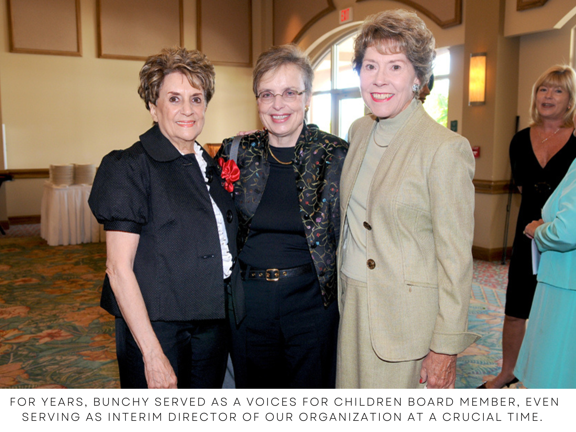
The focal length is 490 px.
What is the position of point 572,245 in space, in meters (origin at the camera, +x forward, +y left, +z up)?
(1.89, -1.10, -0.11)

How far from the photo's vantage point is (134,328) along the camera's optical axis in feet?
5.01

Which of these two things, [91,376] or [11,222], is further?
[11,222]

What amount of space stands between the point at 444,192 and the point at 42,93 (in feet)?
31.2

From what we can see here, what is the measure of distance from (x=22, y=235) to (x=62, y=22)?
4117 mm

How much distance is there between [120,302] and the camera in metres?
1.53

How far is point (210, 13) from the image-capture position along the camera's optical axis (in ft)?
34.1

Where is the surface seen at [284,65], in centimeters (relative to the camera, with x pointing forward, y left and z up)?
(187, 1, 58)

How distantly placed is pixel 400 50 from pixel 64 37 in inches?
370

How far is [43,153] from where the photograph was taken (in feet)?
30.3

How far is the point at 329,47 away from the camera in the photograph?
9460 millimetres

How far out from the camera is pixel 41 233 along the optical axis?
25.6ft

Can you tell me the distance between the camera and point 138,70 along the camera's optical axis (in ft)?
32.7

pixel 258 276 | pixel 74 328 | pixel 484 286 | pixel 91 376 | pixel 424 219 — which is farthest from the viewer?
pixel 484 286

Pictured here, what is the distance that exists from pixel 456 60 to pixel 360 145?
547 cm

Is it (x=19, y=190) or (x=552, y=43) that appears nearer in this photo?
(x=552, y=43)

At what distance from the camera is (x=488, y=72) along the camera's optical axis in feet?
19.5

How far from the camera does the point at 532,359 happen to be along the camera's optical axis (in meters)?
2.08

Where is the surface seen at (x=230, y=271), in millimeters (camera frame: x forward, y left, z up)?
(1765, 208, -201)

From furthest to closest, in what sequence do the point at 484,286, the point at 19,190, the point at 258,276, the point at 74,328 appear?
the point at 19,190, the point at 484,286, the point at 74,328, the point at 258,276

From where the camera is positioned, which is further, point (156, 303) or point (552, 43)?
point (552, 43)

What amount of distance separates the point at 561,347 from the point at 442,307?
0.83 metres

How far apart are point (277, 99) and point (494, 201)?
196 inches
